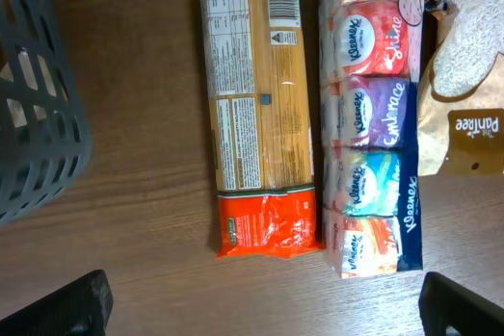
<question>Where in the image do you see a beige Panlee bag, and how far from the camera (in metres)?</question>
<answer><486, 88>, 0.293 meters</answer>
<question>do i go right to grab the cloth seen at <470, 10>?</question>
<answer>I'd need a view that shows the cloth, and this one doesn't.</answer>
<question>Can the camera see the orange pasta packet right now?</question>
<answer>Yep</answer>
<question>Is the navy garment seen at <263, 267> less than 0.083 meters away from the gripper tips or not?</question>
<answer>I can't answer that: there isn't a navy garment in the photo.</answer>
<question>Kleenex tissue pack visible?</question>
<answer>Yep</answer>
